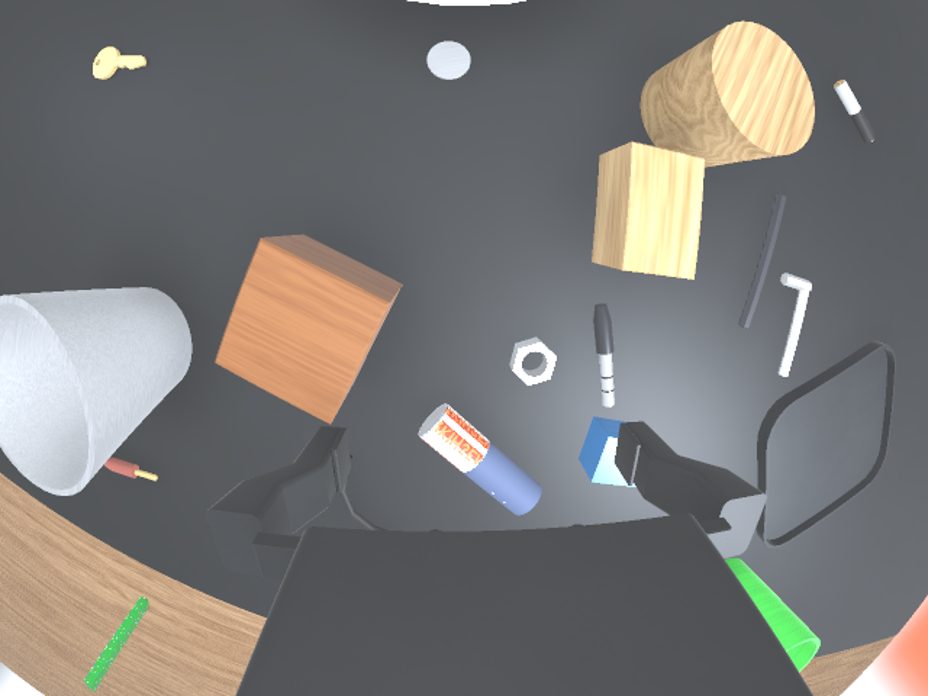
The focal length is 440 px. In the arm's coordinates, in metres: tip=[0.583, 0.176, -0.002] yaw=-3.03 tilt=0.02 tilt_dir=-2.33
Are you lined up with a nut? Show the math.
Nut: at (538, 371)
Where the gripper would land: (475, 393)
Error right in the image ≈ 0.031 m
Error up in the image ≈ 0.013 m
Image right, in the arm's axes = (cos(yaw), sin(yaw)) = (cos(-3.03), sin(-3.03)) = (-0.994, -0.111)
Image up, in the arm's axes = (-sin(yaw), cos(yaw)) = (0.111, -0.994)
Move = error right · image right + error up · image up = 0.031 · (-0.994, -0.111) + 0.013 · (0.111, -0.994) = (-0.029, -0.016) m
Goal = tip + move = (0.583, 0.176) + (-0.029, -0.016) = (0.554, 0.160) m
Length of the move = √((-0.029)² + (-0.016)²) = 0.033 m
Lined up (within 0.02 m)? 0.033 ≥ 0.02, so no
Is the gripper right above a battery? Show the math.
Battery: at (480, 460)
Where the gripper would land: (475, 393)
Error right in the image ≈ 0.001 m
Error up in the image ≈ -0.027 m
Image right, in the arm's axes = (cos(yaw), sin(yaw)) = (cos(-3.03), sin(-3.03)) = (-0.994, -0.111)
Image up, in the arm's axes = (-sin(yaw), cos(yaw)) = (0.111, -0.994)
Move = error right · image right + error up · image up = 0.001 · (-0.994, -0.111) + (-0.027) · (0.111, -0.994) = (-0.004, 0.027) m
Goal = tip + move = (0.583, 0.176) + (-0.004, 0.027) = (0.579, 0.203) m
Length of the move = √((-0.004)² + 0.027²) = 0.027 m
Lined up (within 0.02 m)? 0.027 ≥ 0.02, so no
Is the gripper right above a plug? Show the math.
Plug: at (605, 350)
Where the gripper would land: (475, 393)
Error right in the image ≈ 0.063 m
Error up in the image ≈ 0.024 m
Image right, in the arm's axes = (cos(yaw), sin(yaw)) = (cos(-3.03), sin(-3.03)) = (-0.994, -0.111)
Image up, in the arm's axes = (-sin(yaw), cos(yaw)) = (0.111, -0.994)
Move = error right · image right + error up · image up = 0.063 · (-0.994, -0.111) + 0.024 · (0.111, -0.994) = (-0.060, -0.031) m
Goal = tip + move = (0.583, 0.176) + (-0.060, -0.031) = (0.523, 0.145) m
Length of the move = √((-0.060)² + (-0.031)²) = 0.068 m
Lined up (within 0.02 m)? 0.068 ≥ 0.02, so no
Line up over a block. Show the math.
Block: at (602, 453)
Where the gripper would land: (475, 393)
Error right in the image ≈ 0.062 m
Error up in the image ≈ -0.024 m
Image right, in the arm's axes = (cos(yaw), sin(yaw)) = (cos(-3.03), sin(-3.03)) = (-0.994, -0.111)
Image up, in the arm's axes = (-sin(yaw), cos(yaw)) = (0.111, -0.994)
Move = error right · image right + error up · image up = 0.062 · (-0.994, -0.111) + (-0.024) · (0.111, -0.994) = (-0.064, 0.017) m
Goal = tip + move = (0.583, 0.176) + (-0.064, 0.017) = (0.519, 0.193) m
Length of the move = √((-0.064)² + 0.017²) = 0.066 m
Lined up before the move (within 0.02 m)? 0.066 ≥ 0.02, so no
